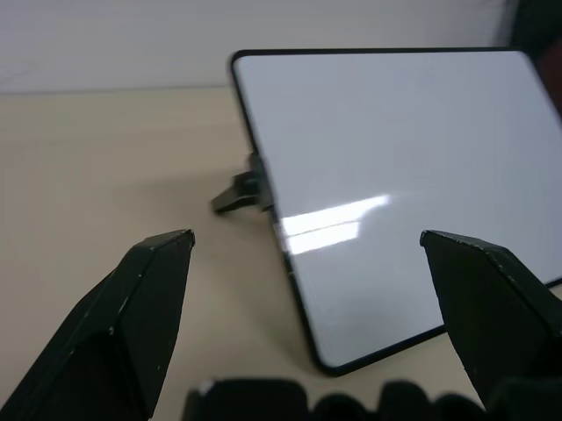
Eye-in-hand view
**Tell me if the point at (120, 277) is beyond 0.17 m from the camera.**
no

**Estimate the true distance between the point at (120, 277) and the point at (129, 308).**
0.008 m

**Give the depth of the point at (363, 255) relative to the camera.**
0.203 m

